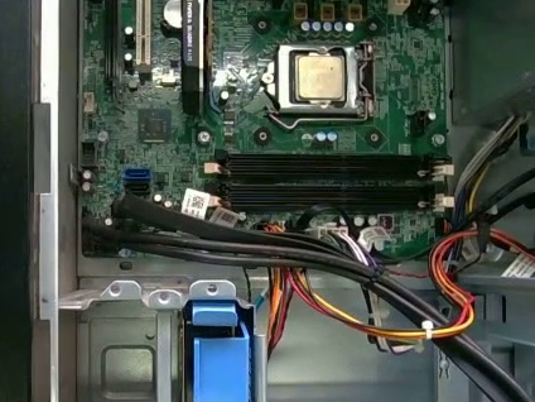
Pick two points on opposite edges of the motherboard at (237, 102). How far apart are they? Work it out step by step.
True size ≈ 24.5 cm
Opposite edges: (80, 102), (446, 102)
Apparent size = 446 - 80 = 366 px
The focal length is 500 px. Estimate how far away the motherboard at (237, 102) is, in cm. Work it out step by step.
Distance from the camera = focal length * true size / apparent size = 500 * 24.5 / 366 = 33.5 cm
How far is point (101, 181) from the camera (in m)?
0.325
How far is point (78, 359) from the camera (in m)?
0.335
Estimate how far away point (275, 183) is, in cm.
32.4
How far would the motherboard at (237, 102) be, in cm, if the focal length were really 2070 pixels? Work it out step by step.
Distance from the camera = focal length * true size / apparent size = 2070 * 24.5 / 366 = 138.6 cm
